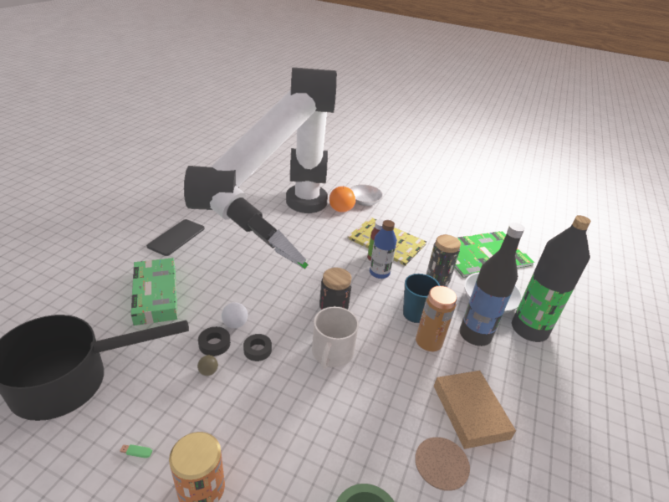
depth reading for the ball at (234, 315): 100.1 centimetres.
front-most of the plug at (136, 451), the box at (154, 291): The plug.
estimated depth of the mug at (334, 328): 103.2 centimetres.
camera range to the surface at (532, 99): 247.9 centimetres.
farther item, the surface at (294, 203) vs the surface at (388, 427): The surface at (294, 203).
line length the plug at (136, 451) to the surface at (431, 320): 59.7 centimetres.
measured depth of the surface at (82, 384): 83.6 centimetres.
the box at (154, 291) to the ball at (234, 315) straight line: 20.6 centimetres.
